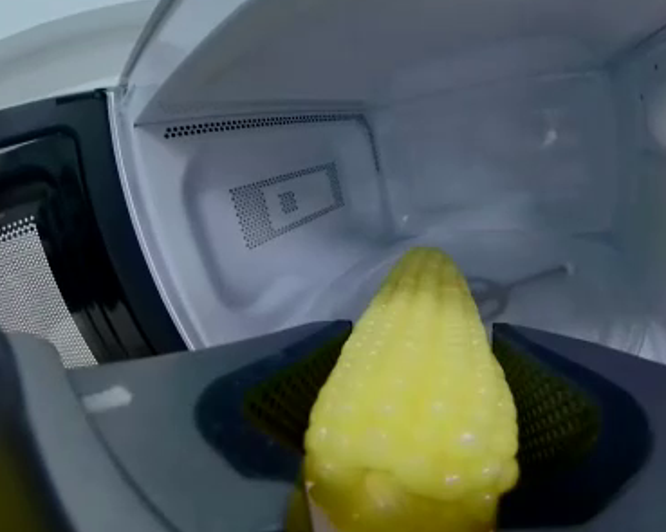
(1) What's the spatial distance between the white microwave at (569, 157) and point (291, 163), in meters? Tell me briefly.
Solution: Best guess: 0.297 m.
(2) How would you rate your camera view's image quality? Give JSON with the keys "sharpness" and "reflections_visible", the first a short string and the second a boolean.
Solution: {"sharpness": "somewhat soft", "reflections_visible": true}
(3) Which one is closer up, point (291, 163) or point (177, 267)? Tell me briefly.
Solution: Point (177, 267) is closest.
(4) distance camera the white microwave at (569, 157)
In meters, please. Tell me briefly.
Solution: Depth: 0.195 m.
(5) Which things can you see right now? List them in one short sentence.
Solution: I can see a yellow corn cob, my dark gripper fingers, and an open microwave with a pale interior and a black door.
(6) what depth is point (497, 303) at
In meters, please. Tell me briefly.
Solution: Approximately 0.187 m.
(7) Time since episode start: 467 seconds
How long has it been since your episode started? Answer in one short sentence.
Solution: It has been 467 seconds since the episode started.
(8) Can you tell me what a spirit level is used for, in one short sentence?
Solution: A spirit level is used to check whether a surface is perfectly horizontal or vertical.
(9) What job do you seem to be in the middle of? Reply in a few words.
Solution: Moving corn into or out of a microwave.
